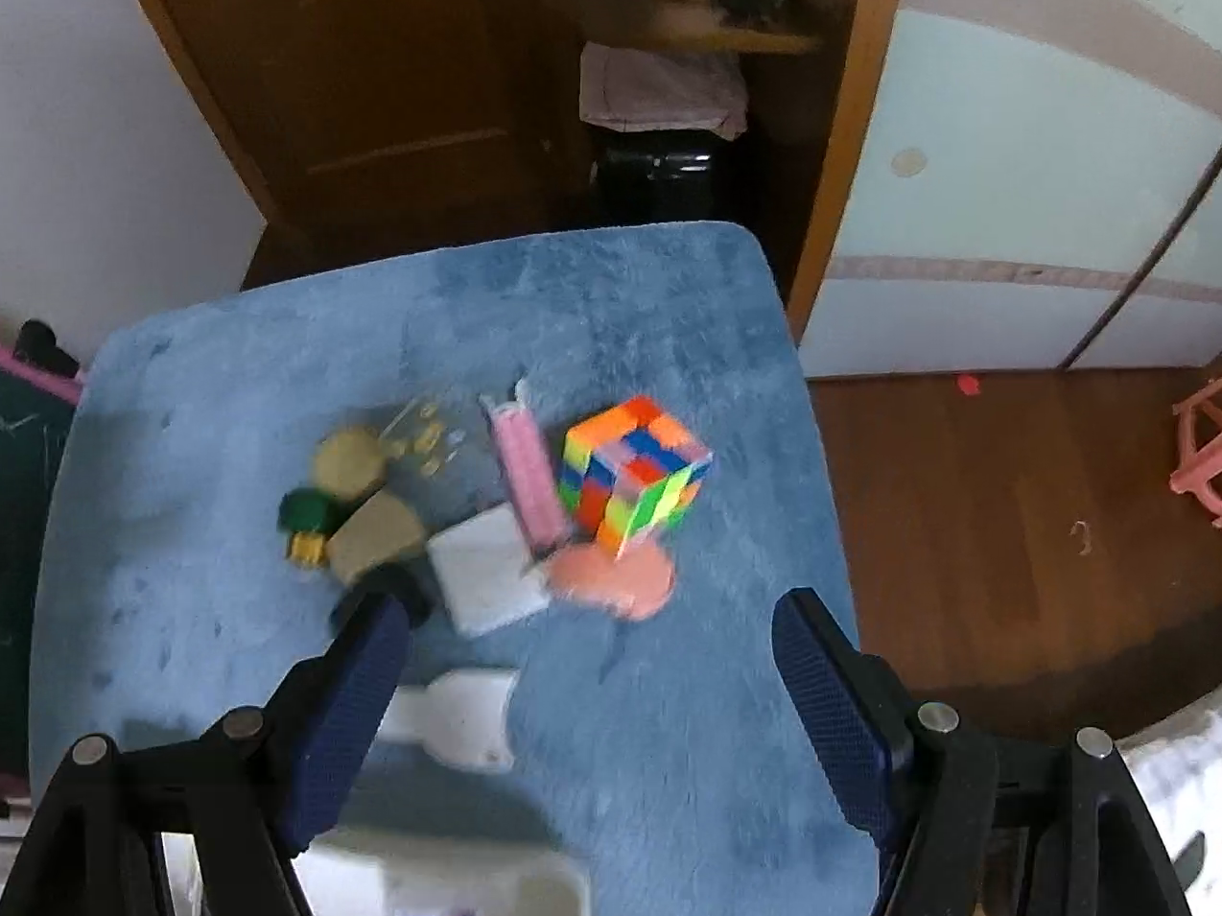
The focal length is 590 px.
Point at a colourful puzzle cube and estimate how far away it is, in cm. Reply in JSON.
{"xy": [634, 475], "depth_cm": 28.5}
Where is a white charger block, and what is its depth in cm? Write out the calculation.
Location: (485, 571)
Edges: (465, 520), (510, 624)
Span in pixels = sqrt((510 - 465)**2 + (624 - 520)**2) = 113 px
Real span ~ 6.3 cm
Depth = focal length * real span / span in pixels = 590 * 6.3 / 113 = 32.9 cm
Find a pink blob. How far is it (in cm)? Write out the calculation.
Location: (615, 575)
Edges: (546, 585), (674, 578)
Span in pixels = sqrt((674 - 546)**2 + (585 - 578)**2) = 128 px
Real span ~ 7.0 cm
Depth = focal length * real span / span in pixels = 590 * 7.0 / 128 = 32.3 cm
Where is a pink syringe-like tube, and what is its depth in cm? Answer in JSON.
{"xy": [527, 475], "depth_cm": 34.2}
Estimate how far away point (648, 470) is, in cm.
28.9
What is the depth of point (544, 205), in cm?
142.0
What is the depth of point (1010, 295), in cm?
87.0
